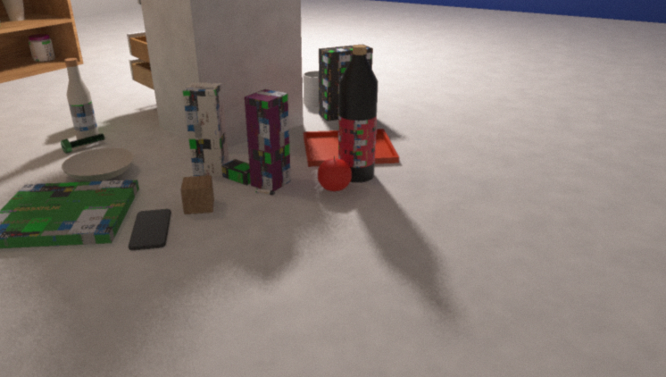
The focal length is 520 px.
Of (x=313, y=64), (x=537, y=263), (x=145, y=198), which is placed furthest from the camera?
(x=313, y=64)

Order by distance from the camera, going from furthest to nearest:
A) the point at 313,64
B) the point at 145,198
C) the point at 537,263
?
the point at 313,64, the point at 145,198, the point at 537,263

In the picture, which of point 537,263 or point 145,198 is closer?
point 537,263

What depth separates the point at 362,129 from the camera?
118.5 cm

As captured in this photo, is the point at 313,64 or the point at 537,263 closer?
the point at 537,263

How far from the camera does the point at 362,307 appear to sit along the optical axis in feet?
2.772

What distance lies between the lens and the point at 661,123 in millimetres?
1611

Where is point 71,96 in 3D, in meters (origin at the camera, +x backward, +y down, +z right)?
(-1.388, -0.245, -0.699)

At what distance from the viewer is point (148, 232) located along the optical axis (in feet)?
3.367

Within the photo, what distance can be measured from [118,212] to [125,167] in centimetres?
20.6

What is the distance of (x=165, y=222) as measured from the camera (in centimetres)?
106.0

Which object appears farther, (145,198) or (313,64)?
(313,64)

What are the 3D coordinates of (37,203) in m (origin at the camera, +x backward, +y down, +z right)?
(-1.098, 0.031, -0.627)

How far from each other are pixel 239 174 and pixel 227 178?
4.8cm

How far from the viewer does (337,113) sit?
5.328 ft

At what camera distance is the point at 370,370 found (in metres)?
0.728

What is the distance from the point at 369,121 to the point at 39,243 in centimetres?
71.6

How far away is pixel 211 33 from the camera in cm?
128.3

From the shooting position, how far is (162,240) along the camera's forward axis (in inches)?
39.41

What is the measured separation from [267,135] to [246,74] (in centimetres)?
33.4

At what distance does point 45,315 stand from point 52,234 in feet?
0.715

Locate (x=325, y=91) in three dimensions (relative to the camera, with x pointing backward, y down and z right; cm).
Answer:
(-159.2, -29.5, -2.4)

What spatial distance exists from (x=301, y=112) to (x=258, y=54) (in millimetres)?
243
